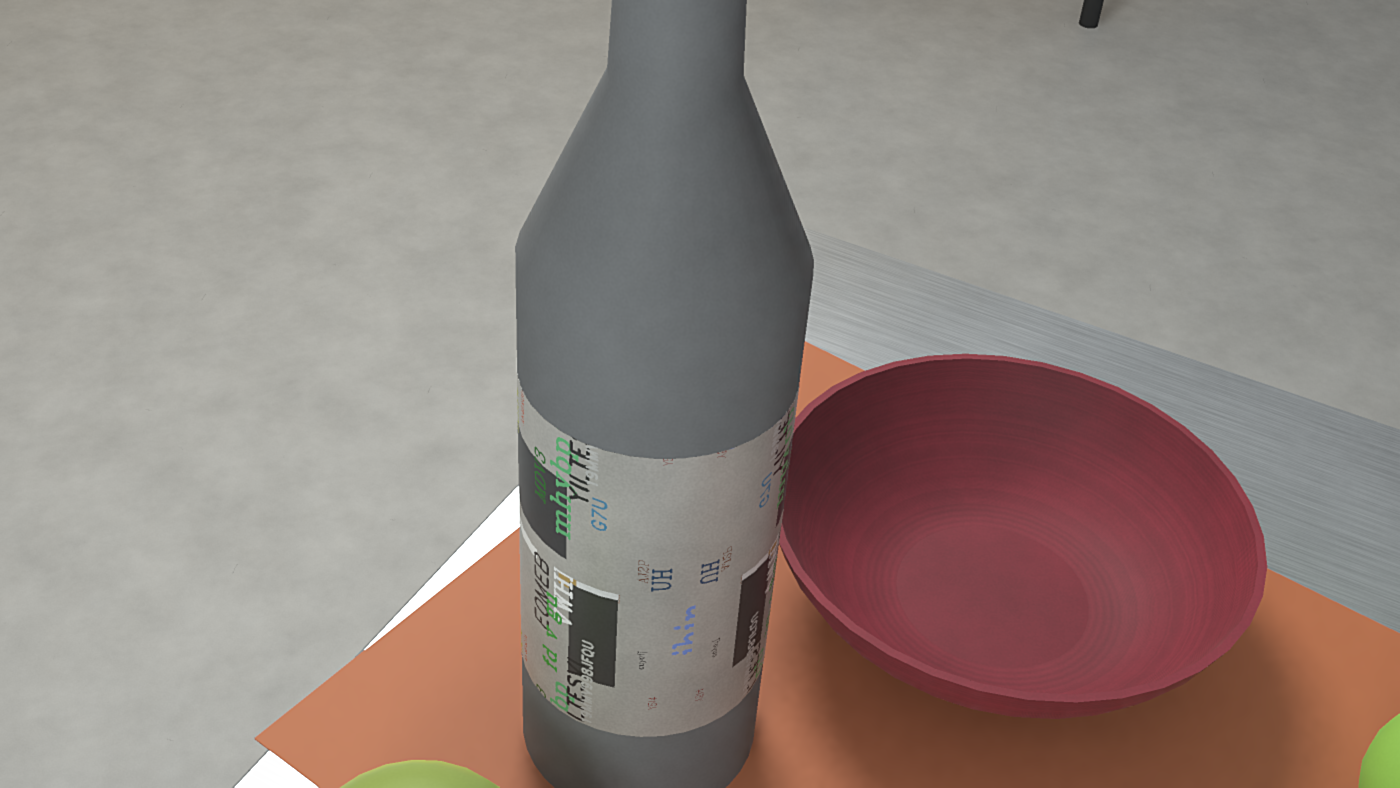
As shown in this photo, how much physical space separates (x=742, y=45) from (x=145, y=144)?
171.3 cm

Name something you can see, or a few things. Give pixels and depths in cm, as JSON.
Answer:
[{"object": "bowl", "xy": [1018, 535], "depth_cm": 59.7}]

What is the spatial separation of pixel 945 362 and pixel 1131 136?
5.181ft

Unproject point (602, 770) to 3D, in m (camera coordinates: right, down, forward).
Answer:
(-0.029, 0.114, 0.483)

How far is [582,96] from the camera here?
2.074m

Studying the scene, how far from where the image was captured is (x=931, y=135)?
205.1 cm

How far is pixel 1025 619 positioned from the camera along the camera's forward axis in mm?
564

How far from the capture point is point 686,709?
466 mm

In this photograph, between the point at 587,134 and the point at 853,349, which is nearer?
the point at 587,134

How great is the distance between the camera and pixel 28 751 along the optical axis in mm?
1241

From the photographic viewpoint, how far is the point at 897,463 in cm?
60.5

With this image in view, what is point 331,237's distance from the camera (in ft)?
5.895

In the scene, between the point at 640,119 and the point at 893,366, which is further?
the point at 893,366

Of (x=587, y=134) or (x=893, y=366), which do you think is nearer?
(x=587, y=134)

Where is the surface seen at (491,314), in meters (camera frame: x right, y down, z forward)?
(-0.222, -0.085, 1.705)

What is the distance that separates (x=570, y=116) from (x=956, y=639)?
156.2 centimetres

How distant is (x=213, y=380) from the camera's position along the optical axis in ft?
5.231

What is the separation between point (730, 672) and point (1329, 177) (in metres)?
1.788
